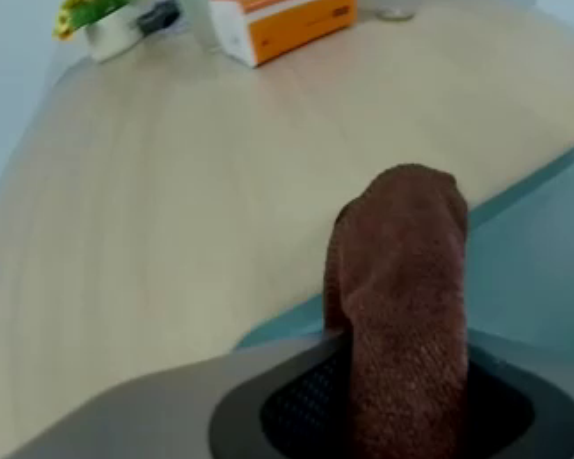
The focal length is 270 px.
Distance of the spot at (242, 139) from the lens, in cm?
Roughly 22.0 cm from the viewpoint.

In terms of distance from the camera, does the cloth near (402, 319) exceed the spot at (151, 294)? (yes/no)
no

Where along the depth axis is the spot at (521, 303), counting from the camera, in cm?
About 9.9 cm from the camera.

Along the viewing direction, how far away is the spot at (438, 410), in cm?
6.7 cm or so.

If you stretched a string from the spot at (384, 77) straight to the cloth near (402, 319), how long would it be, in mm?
roughly 231 mm

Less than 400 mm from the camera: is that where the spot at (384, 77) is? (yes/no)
yes

